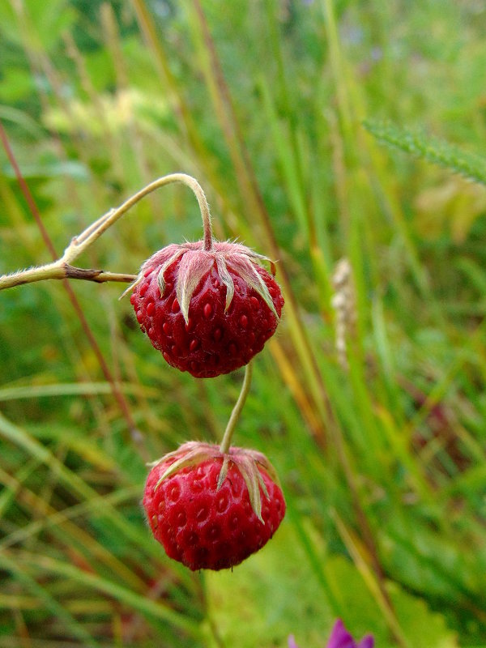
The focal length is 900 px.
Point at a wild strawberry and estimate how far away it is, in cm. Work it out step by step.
Location: (206, 306)
Endpoints: (134, 292), (278, 319)
Size in the image = sqrt((278 - 134)**2 + (319 - 292)**2) = 147 px
Physical size ~ 1.3 cm
Distance = focal length * physical size / size in the image = 900 * 1.3 / 147 = 8.0 cm
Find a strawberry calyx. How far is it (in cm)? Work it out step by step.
Location: (202, 266)
Endpoints: (141, 267), (274, 272)
Size in the image = sqrt((274 - 141)**2 + (272 - 267)**2) = 133 px
Physical size ~ 1.2 cm
Distance = focal length * physical size / size in the image = 900 * 1.2 / 133 = 8.1 cm
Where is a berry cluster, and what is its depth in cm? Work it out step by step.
Location: (210, 344)
Endpoints: (190, 179), (216, 568)
Size in the image = sqrt((216 - 190)**2 + (568 - 179)**2) = 390 px
Physical size ~ 3.6 cm
Distance = focal length * physical size / size in the image = 900 * 3.6 / 390 = 8.3 cm
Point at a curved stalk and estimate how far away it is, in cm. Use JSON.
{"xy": [236, 411], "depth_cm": 8.7}
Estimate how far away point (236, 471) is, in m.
0.092
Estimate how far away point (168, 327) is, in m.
0.082
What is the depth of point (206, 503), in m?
0.090
